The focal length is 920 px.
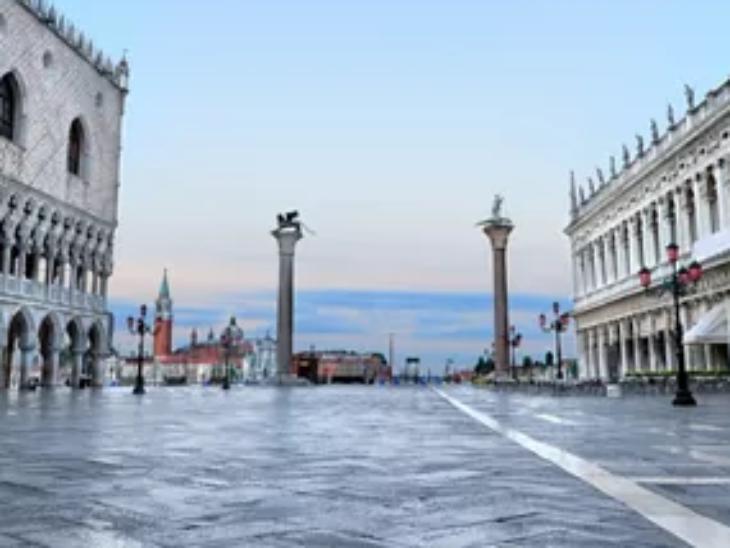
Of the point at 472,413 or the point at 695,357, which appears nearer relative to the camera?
the point at 472,413

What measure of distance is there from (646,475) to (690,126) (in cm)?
3633

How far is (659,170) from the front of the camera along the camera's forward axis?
44188 millimetres

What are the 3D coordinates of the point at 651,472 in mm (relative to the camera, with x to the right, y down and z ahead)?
(2118, 1429, 6846)

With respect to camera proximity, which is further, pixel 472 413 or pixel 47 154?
pixel 47 154

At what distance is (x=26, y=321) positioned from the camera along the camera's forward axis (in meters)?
42.2

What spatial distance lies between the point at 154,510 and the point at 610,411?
1617cm

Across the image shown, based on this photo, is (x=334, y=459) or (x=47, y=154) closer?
(x=334, y=459)

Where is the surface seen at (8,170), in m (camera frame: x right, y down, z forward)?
(-15.41, -4.66, 40.29)

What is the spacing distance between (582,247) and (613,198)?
321 inches

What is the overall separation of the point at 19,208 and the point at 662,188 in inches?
1177

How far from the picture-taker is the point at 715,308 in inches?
1452

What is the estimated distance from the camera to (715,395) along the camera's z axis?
2891cm

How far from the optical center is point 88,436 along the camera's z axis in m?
11.0

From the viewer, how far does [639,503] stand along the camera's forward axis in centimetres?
524

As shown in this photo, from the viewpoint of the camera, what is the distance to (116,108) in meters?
51.5

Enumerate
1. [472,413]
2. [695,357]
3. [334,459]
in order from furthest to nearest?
[695,357] → [472,413] → [334,459]

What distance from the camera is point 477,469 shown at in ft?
23.4

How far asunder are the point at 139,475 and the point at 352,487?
5.54 ft

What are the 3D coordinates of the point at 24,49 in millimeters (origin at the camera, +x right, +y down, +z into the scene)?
(-15471, -10340, 41605)

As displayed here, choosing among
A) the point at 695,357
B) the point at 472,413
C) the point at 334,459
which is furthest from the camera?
the point at 695,357

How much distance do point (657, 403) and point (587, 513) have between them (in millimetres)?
20001

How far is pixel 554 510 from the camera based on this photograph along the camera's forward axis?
4.97 m
